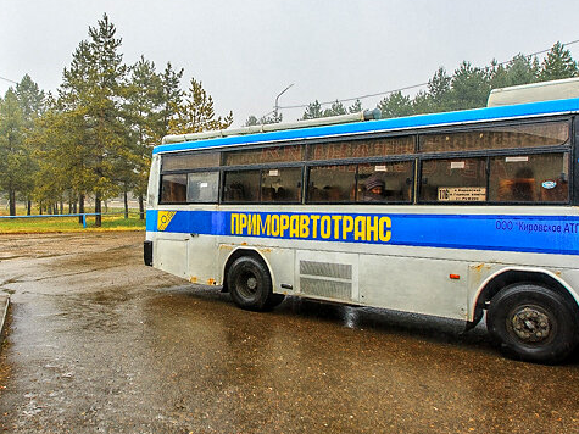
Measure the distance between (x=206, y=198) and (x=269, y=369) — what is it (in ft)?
14.3

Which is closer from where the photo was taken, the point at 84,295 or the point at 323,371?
the point at 323,371

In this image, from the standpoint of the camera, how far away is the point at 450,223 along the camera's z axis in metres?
7.04

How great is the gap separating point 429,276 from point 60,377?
4.80 m

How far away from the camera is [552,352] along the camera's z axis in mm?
6387

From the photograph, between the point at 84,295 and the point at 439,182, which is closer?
the point at 439,182

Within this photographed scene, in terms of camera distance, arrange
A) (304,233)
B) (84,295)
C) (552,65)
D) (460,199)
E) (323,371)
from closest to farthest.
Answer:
(323,371) < (460,199) < (304,233) < (84,295) < (552,65)

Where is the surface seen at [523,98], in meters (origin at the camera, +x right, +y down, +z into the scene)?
(2.93, -1.54, 6.99)

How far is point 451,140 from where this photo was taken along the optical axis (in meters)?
7.08

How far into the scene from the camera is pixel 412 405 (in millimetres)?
5044

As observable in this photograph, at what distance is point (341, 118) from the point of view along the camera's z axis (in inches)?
320

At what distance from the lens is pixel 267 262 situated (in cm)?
873

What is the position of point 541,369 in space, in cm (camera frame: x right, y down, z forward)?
(278, 171, 627)

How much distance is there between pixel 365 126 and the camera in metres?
7.84

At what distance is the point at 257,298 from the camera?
8865 mm

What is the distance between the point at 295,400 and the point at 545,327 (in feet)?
10.8

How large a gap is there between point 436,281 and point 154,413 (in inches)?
165

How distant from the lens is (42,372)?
5414 millimetres

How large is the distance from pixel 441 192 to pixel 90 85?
31841 millimetres

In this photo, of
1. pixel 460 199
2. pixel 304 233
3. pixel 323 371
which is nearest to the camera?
pixel 323 371

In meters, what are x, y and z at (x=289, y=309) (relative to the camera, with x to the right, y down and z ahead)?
(-0.07, 1.63, 9.29)

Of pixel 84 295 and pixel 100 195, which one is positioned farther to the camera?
pixel 100 195

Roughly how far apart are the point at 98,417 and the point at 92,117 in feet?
103
